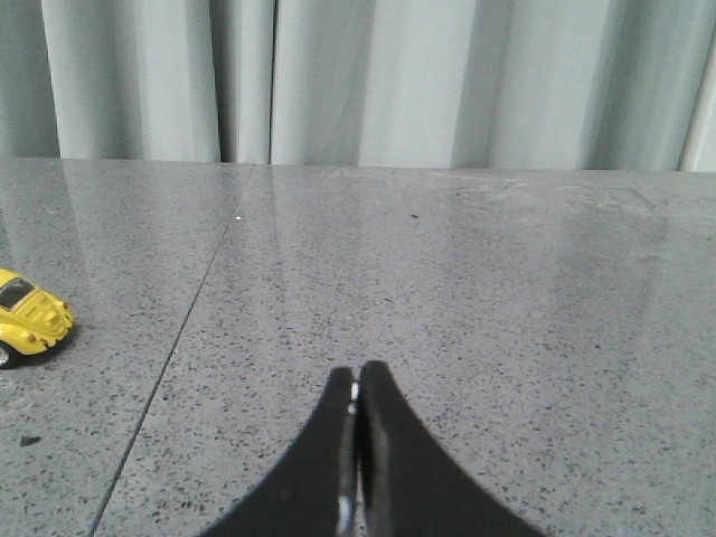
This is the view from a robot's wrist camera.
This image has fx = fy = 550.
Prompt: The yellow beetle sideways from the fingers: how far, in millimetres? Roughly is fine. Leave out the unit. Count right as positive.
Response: -165

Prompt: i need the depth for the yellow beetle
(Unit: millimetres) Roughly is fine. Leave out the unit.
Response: 281

